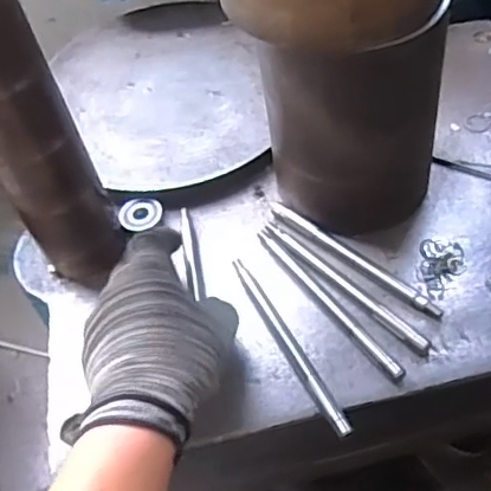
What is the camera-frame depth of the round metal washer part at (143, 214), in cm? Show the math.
Edge pixels: (117, 215), (163, 215)
Real size across the line of sight ≈ 3.8 cm
Size in pixels = 163 − 117 = 46 px
Focal length ≈ 670 px
Depth = focal length × real size / size in pixels = 670 × 3.8 / 46 = 55.3 cm
